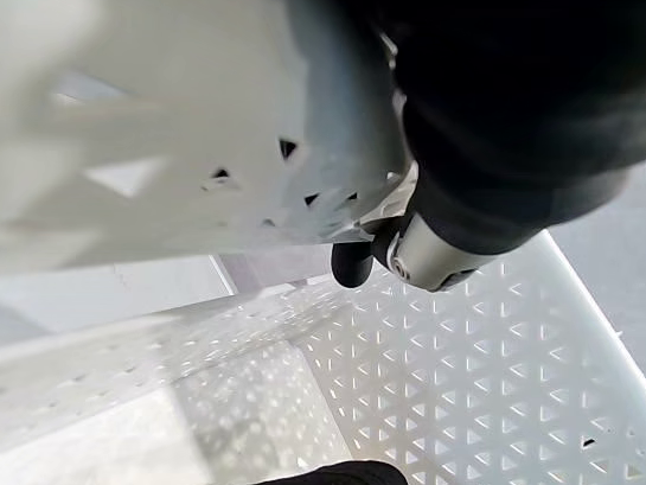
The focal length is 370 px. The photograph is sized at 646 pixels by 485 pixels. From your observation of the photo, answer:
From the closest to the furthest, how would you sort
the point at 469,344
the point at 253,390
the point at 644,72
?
the point at 644,72 < the point at 469,344 < the point at 253,390

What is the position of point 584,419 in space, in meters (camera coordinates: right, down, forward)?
(0.119, 0.080, 0.159)

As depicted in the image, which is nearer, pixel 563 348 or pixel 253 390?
pixel 563 348

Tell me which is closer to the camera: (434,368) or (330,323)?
(434,368)

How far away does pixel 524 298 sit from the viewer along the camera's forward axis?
177 mm

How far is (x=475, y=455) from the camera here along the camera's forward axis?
0.621 ft

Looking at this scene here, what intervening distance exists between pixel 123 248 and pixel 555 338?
0.18m

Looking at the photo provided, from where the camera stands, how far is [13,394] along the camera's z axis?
4.07 inches

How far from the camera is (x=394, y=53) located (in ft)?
0.22

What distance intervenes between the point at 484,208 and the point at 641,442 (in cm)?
15.9

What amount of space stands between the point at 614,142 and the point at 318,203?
5.8 centimetres

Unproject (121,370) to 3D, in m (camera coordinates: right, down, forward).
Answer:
(-0.071, 0.046, 0.136)

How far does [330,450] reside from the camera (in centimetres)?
25.0

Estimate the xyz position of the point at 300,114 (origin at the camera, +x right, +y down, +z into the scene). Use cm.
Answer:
(-0.4, -2.2, 6.5)

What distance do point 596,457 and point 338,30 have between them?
0.20 metres

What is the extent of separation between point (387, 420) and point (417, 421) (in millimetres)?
22

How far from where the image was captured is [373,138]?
0.257ft

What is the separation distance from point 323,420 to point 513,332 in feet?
0.48

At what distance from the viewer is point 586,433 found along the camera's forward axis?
158mm

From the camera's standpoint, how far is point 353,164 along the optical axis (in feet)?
0.27

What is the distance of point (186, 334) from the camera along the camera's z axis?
13.9cm

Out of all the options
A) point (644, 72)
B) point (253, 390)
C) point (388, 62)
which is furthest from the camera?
point (253, 390)

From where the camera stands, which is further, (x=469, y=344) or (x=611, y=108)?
(x=469, y=344)
